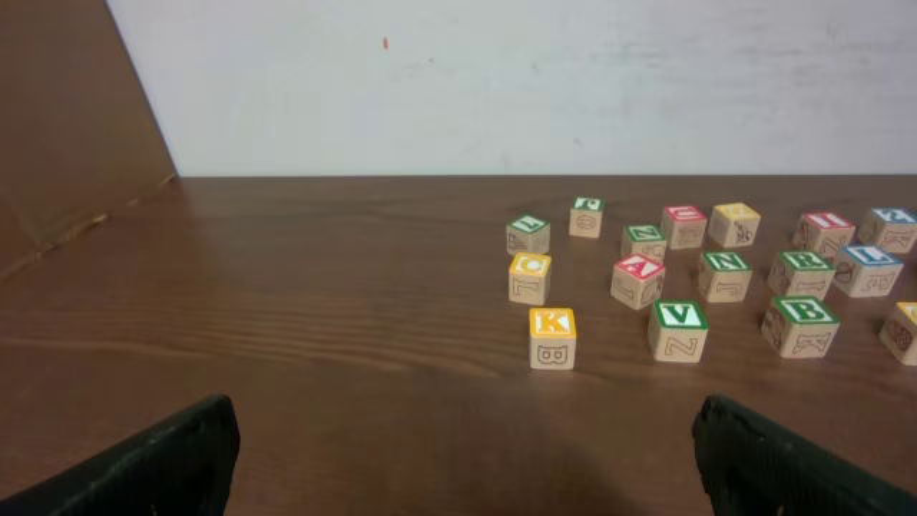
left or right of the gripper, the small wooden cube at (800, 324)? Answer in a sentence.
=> Measured against the claw, the small wooden cube at (800, 324) lies right.
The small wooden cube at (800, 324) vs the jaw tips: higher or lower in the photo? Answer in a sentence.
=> In the photo, the small wooden cube at (800, 324) appears higher than the jaw tips.
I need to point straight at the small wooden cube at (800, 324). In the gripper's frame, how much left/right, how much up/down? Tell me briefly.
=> Go 8.7 in right and 3.9 in down.
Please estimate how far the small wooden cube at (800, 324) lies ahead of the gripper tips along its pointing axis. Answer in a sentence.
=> The gripper's remaining advance to be level with the small wooden cube at (800, 324) is 7.1 in.
